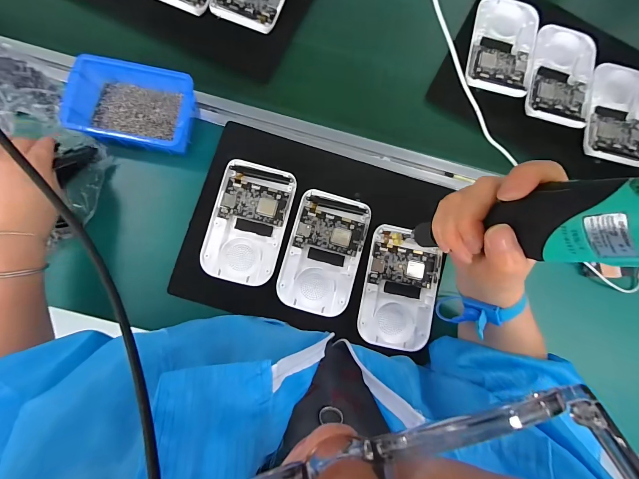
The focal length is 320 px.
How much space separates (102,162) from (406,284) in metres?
0.445

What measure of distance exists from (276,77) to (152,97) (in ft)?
0.657

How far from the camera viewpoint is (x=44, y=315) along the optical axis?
0.355 metres

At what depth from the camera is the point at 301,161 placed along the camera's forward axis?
550 mm

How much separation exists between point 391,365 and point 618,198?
24.6 cm

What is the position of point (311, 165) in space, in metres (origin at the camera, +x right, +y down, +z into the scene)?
(-0.014, -0.129, 0.556)

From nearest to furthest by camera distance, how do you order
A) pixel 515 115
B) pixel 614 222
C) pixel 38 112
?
pixel 614 222 < pixel 38 112 < pixel 515 115

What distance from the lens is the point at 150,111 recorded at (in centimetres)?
43.4

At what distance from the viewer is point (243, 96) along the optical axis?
555 mm

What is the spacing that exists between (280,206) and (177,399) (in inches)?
10.37

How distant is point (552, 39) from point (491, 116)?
156 mm

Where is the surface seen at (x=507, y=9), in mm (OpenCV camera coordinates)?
(286, -350, 484)

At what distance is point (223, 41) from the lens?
0.512m

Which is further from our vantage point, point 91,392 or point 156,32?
point 156,32

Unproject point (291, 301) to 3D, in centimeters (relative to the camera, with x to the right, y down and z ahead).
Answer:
(-3.7, 7.9, 40.7)

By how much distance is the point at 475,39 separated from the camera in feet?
1.575

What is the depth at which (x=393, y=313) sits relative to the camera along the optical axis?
0.424 meters

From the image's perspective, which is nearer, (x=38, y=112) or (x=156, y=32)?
(x=38, y=112)

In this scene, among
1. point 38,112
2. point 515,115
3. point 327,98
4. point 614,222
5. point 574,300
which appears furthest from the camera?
point 574,300

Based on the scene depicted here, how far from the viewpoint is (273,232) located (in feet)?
1.393

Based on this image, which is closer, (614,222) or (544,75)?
(614,222)

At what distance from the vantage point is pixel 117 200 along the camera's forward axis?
17.42 inches

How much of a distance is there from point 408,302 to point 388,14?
41.8cm
